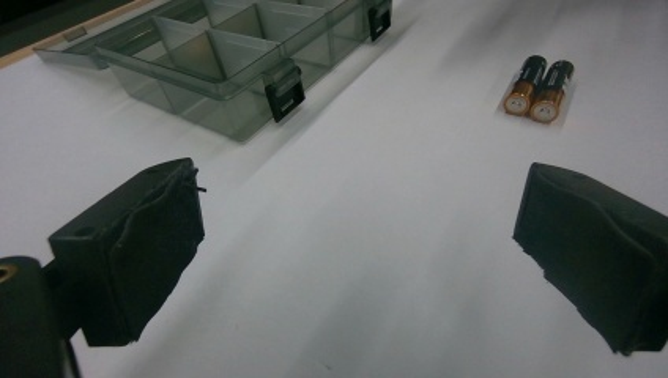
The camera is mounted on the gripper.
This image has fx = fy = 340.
- How far into the scene is the surface at <296, 62>, counting from the camera (centimetres)? Leave out the unit.
= 21.6
- How far would I have to move to get from the surface at <55, 87> to the surface at <493, 325> in a straight line (centimetres)? Leave out the unit.
= 35.9
- Which is closest to the camera between the surface at <657, 164> and the surface at <55, 87>?
= surface at <657, 164>
- For my depth test, please say which of the surface at <77, 117> and the surface at <493, 325> is the farther object.
= surface at <77, 117>
- The surface at <89, 129> or the surface at <585, 144>, farther from camera?
= surface at <89, 129>
- Say how far the surface at <657, 164> is from the surface at <89, 129>. Answer in centimetres. Leave out the unit.
= 33.8
